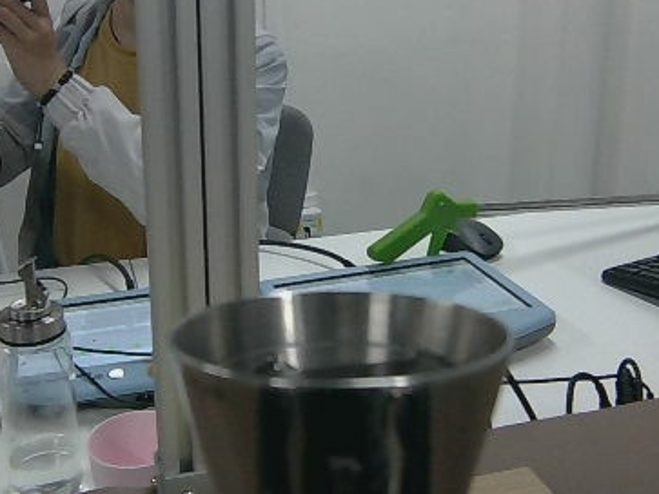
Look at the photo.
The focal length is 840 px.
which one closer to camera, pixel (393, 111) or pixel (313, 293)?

pixel (313, 293)

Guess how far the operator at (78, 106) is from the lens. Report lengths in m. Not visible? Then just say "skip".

1.070

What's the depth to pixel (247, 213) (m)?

0.477

